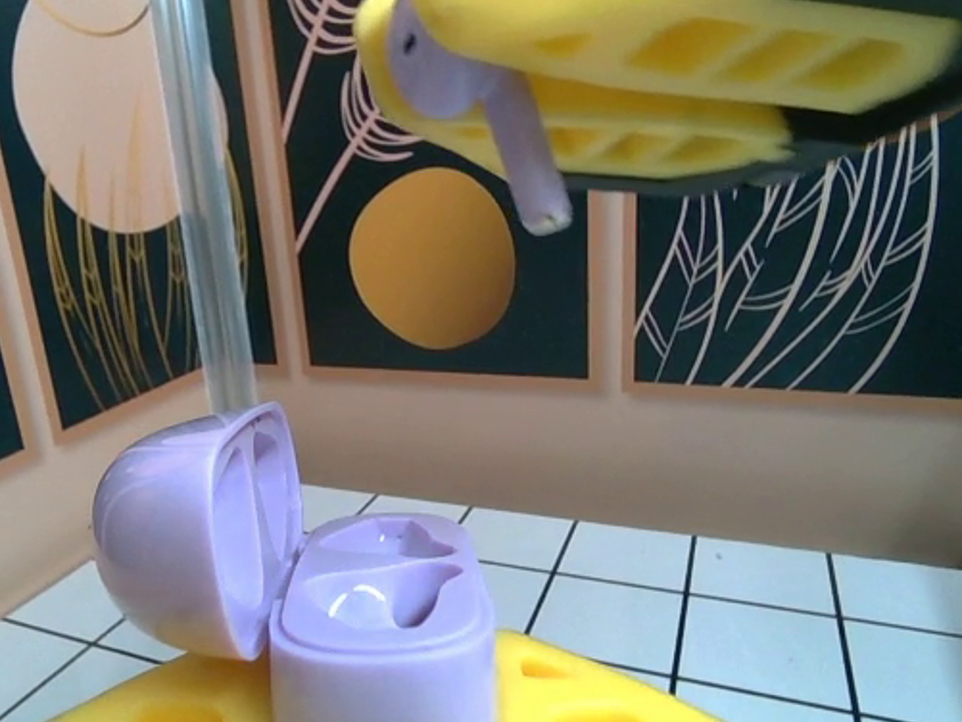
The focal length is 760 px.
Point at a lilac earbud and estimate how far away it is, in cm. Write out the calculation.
Position in the image: (442, 81)
Edges: (393, 14), (567, 196)
Size in the image = √((567 - 393)² + (196 - 14)²) = 252 px
True size ≈ 2.9 cm
Depth = focal length · true size / size in the image = 760 · 2.9 / 252 = 8.7 cm
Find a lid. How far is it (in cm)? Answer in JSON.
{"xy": [198, 504], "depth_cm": 6.5}
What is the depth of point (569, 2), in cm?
7.4
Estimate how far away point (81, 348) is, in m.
0.711
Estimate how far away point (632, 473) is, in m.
0.731
